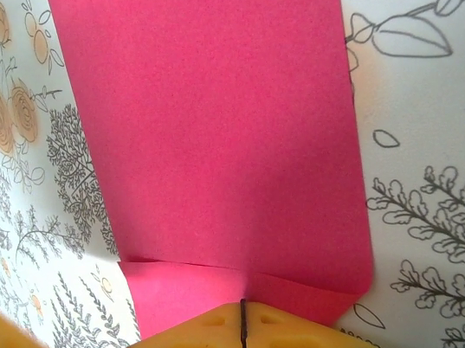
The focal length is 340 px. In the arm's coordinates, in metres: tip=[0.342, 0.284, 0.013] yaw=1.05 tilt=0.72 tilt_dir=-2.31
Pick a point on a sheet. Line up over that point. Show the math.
Sheet: at (221, 129)
Where the gripper would land: (247, 315)
Offset right in the image ≈ -0.006 m
Offset up in the image ≈ 0.052 m
Image right, in the arm's axes = (cos(yaw), sin(yaw)) = (cos(1.05), sin(1.05)) = (0.498, 0.867)
Image up, in the arm's axes = (-sin(yaw), cos(yaw)) = (-0.867, 0.498)
Move = offset right · image right + offset up · image up = -0.006 · (0.498, 0.867) + 0.052 · (-0.867, 0.498) = (-0.048, 0.021) m
New position = tip + move = (0.342, 0.284) + (-0.048, 0.021) = (0.294, 0.305) m
Distance to move = √((-0.048)² + 0.021²) = 0.052 m
Lined up to begin with (within 0.02 m)? 0.052 ≥ 0.02, so no
